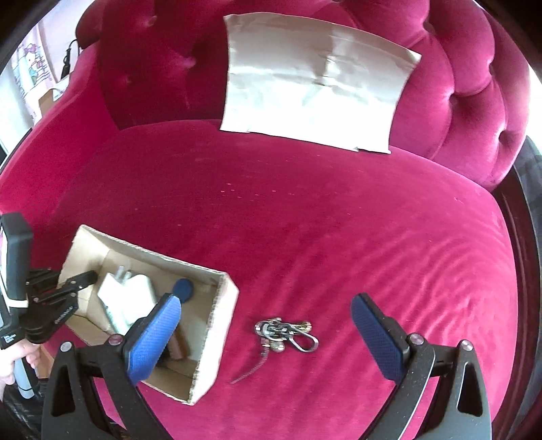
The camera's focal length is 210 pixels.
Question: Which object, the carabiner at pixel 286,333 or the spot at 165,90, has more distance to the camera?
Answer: spot at 165,90

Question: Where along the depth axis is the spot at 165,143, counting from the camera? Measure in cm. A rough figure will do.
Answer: 34

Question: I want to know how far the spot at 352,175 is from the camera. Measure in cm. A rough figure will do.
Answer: 29

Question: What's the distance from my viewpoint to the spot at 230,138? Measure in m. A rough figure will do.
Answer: 0.33

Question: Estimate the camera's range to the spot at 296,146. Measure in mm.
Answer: 316

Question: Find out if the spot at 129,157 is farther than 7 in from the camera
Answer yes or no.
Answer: yes

